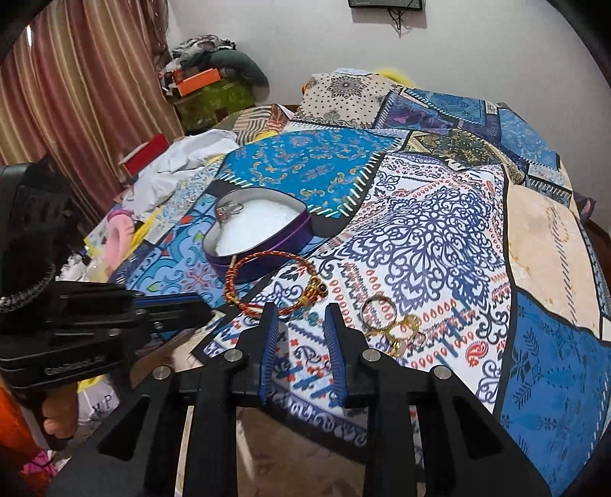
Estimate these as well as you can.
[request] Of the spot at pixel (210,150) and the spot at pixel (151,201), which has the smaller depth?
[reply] spot at pixel (151,201)
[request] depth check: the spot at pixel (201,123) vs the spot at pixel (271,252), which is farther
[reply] spot at pixel (201,123)
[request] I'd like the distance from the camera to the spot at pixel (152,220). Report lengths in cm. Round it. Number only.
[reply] 56
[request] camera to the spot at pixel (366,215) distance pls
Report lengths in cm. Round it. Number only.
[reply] 23
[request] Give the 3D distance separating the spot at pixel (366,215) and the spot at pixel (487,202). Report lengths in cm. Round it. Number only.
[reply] 12
